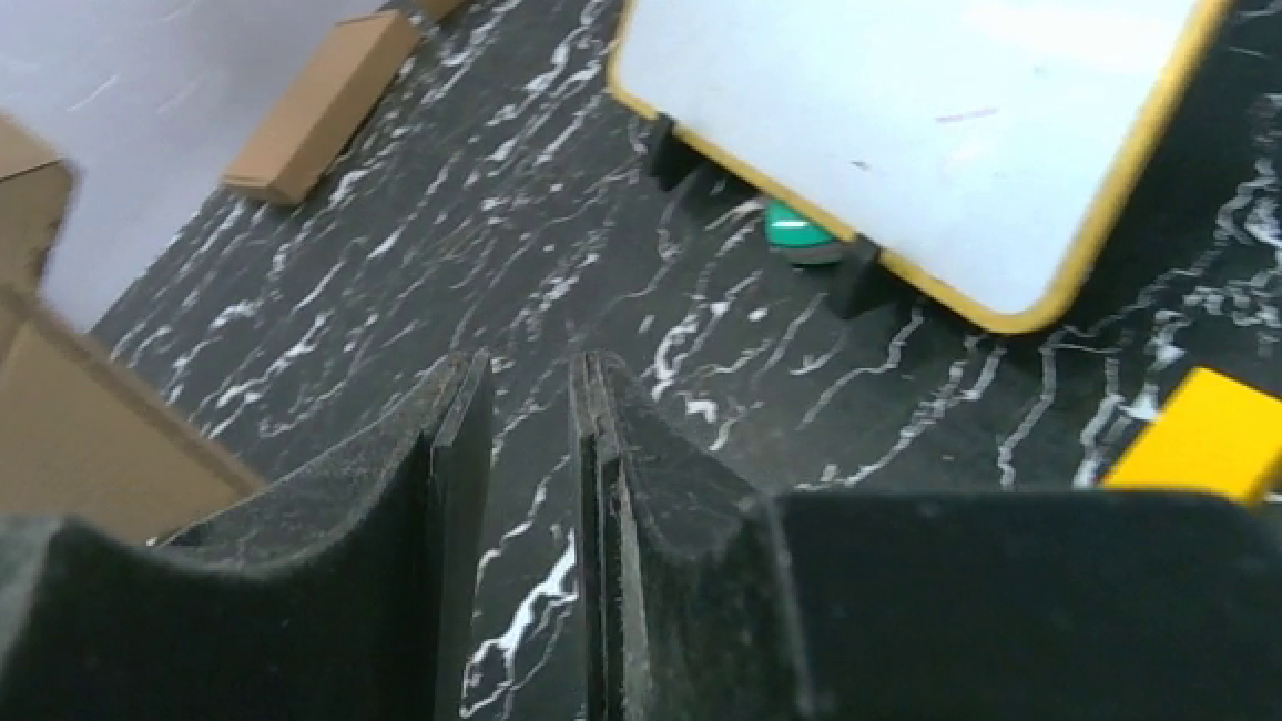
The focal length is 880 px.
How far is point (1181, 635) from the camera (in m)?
0.031
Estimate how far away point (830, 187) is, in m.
0.348
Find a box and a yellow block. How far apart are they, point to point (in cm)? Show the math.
Box: pixel (362, 52), depth: about 78.0 cm
Yellow block: pixel (1216, 440), depth: about 23.6 cm
Gap across the image: about 43.8 cm
Depth gap = 78.0 - 23.6 = 54.4 cm
Distance = sqrt(gap across the image^2 + depth gap^2) = sqrt(43.8^2 + 54.4^2) = 69.8 cm
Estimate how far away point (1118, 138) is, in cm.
25.1
